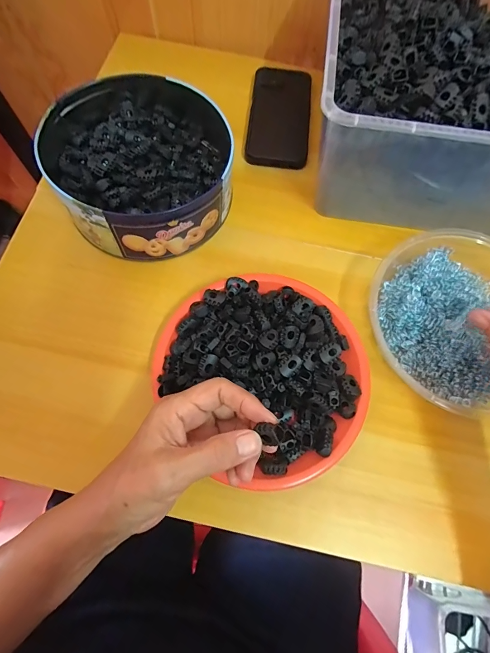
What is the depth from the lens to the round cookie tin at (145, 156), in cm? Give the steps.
Edge pixels: (34, 157), (233, 157)
True span across the view ~ 22.3 cm
Apparent span = 233 - 34 = 199 px
Focal length ~ 340 px
Depth = focal length * true span / apparent span = 340 * 22.3 / 199 = 38.1 cm
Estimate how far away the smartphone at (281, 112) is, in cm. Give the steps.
Edge pixels: (286, 69), (275, 168)
True span across the view ~ 13.1 cm
Apparent span = sqrt((286 - 275)**2 + (168 - 69)**2) = 100 px
Depth = focal length * true span / apparent span = 340 * 13.1 / 100 = 44.5 cm
